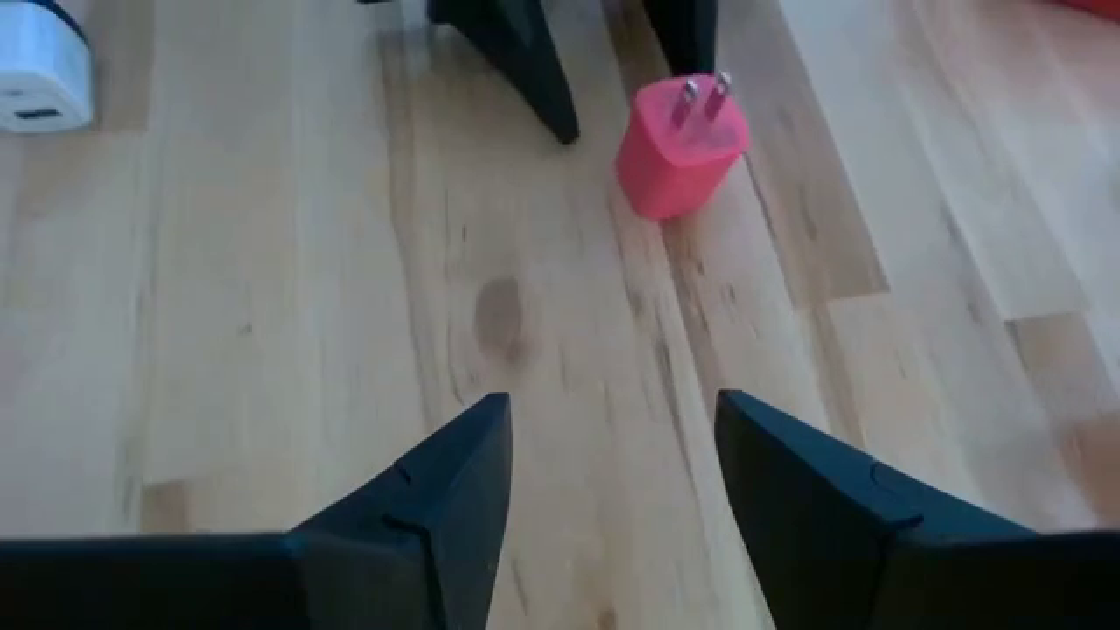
Input: For a two-finger grasp, how wide is the pink adapter located at (686,140)?
1. 1.4cm 2. 9.3cm 3. 4.9cm 4. 2.6cm
Output: 3
Input: So how far away from us is the pink adapter located at (686,140) in this picture?
1. 18.8cm 2. 5.7cm 3. 10.4cm
Output: 1
